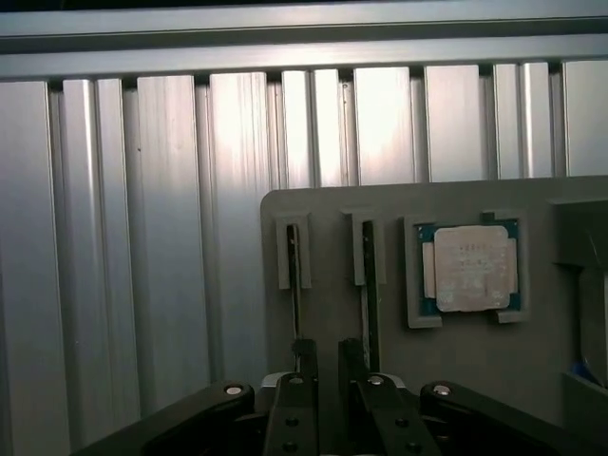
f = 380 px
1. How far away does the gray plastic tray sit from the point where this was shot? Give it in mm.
Approximately 202mm
